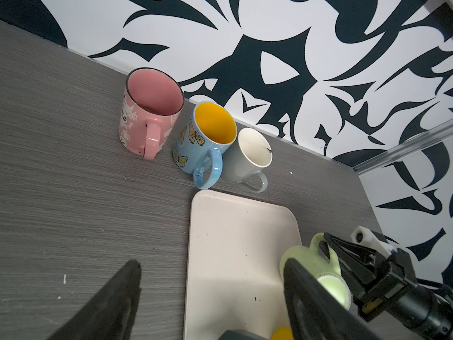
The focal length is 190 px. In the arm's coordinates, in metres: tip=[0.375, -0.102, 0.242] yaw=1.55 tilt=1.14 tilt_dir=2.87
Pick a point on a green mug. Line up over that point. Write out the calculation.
Green mug: at (311, 259)
Where the gripper would land: (132, 292)
Error right in the picture ≈ 0.257 m
Error up in the picture ≈ 0.044 m
Picture right, in the arm's axes = (cos(yaw), sin(yaw)) = (cos(1.55), sin(1.55)) = (0.021, 1.000)
Picture up, in the arm's axes = (-sin(yaw), cos(yaw)) = (-1.000, 0.021)
Move = error right × picture right + error up × picture up = 0.257 × (0.021, 1.000) + 0.044 × (-1.000, 0.021) = (-0.039, 0.258) m
New position = tip + move = (0.375, -0.102) + (-0.039, 0.258) = (0.336, 0.156) m
Length of the move = √((-0.039)² + 0.258²) = 0.261 m
Lined up to begin with (within 0.02 m)? 0.261 ≥ 0.02, so no
